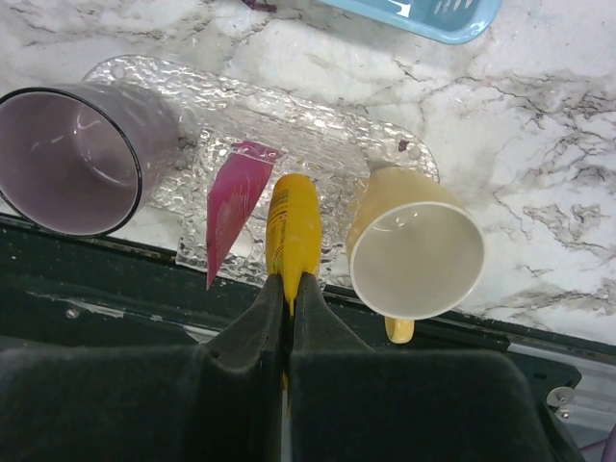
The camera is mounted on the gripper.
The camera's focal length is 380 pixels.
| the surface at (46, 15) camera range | 26 centimeters |
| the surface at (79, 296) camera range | 36 centimeters |
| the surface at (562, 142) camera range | 29 centimeters |
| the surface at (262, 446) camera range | 7 centimeters |
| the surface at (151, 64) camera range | 27 centimeters |
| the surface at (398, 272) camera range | 27 centimeters |
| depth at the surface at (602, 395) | 42 centimeters |
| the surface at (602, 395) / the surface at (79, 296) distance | 56 centimeters |
